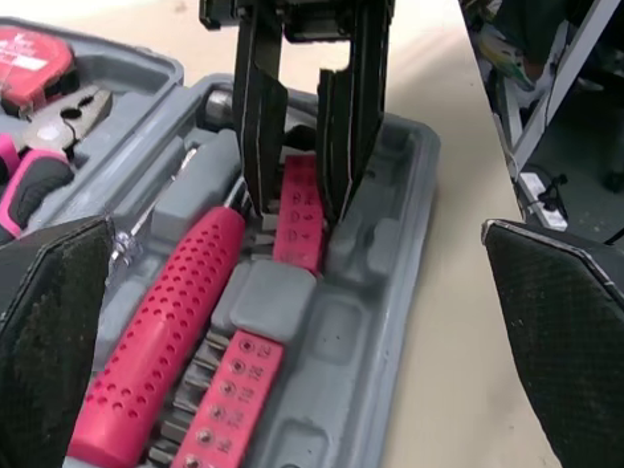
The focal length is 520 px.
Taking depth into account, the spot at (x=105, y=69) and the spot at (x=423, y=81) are 0.18 metres apart.
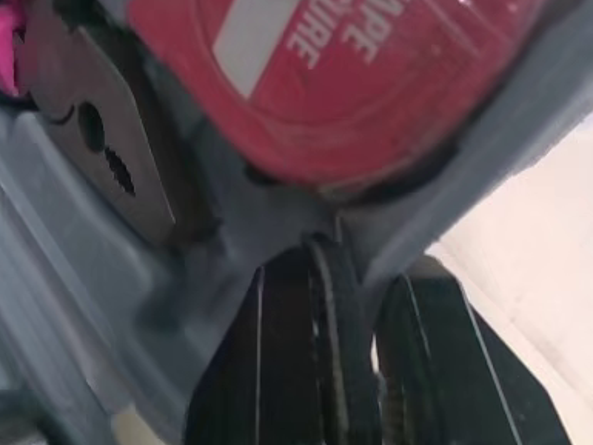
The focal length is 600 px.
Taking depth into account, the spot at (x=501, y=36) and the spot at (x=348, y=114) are 0.02 metres apart.
